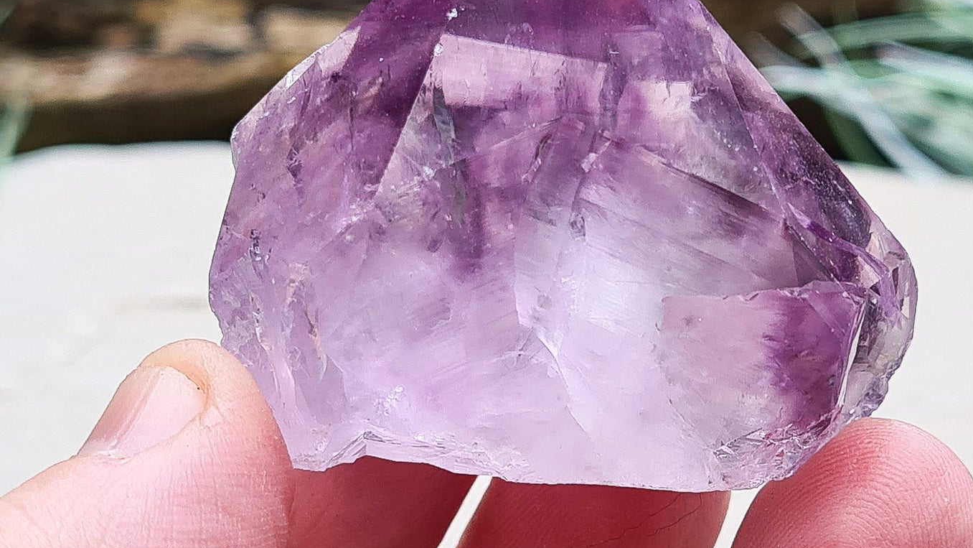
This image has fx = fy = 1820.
**depth from camera for the translucent purple crystal at <550, 231>
Give it in millimetres.**
It's about 135 millimeters away.

**depth from camera for point <289, 208>
Give it in millimetres.**
It's about 140 millimeters away.

**depth from camera for point <779, 272>
Give it in millimetres.**
It's about 136 millimeters away.

